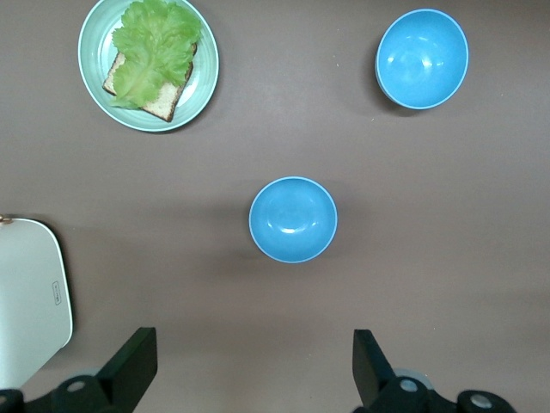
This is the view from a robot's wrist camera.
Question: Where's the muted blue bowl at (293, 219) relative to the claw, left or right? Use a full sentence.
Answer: Relative to the gripper, the muted blue bowl at (293, 219) is on the right.

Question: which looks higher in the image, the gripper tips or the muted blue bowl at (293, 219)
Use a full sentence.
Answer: In the image, the muted blue bowl at (293, 219) appears higher than the gripper tips.

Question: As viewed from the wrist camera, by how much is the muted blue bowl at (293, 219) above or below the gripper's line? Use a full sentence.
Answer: In the wrist camera image, the vertical offset of the muted blue bowl at (293, 219) from the gripper's pointing line is 1.3 cm up.

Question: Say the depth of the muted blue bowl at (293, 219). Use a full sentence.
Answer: As far as I can tell, the muted blue bowl at (293, 219) is 54.4 cm from the camera.

